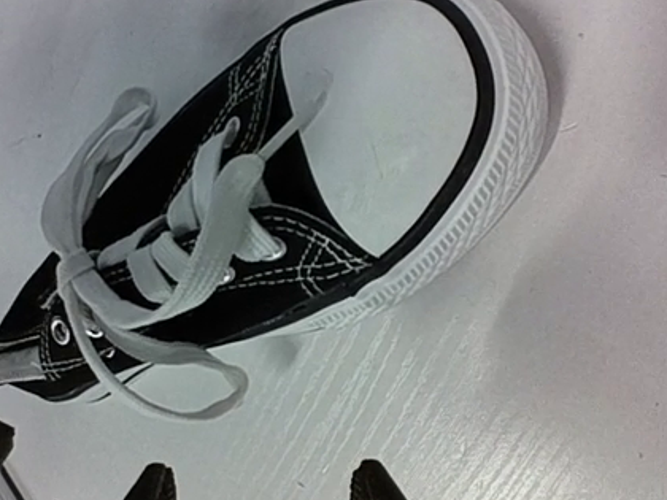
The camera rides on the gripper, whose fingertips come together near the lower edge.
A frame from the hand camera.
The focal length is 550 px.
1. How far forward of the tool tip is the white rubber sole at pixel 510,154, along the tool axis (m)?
Close to 0.045 m.
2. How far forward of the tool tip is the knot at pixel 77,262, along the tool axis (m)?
Close to 0.068 m.
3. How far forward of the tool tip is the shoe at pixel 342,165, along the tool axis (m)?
Close to 0.055 m.
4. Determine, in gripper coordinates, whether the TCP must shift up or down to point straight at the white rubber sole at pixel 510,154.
Go up.
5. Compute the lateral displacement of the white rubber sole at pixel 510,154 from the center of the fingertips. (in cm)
Maybe 5.2 cm to the right.
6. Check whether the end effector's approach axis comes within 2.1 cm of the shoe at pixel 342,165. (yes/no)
No.
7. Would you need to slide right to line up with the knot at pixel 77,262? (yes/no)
No.
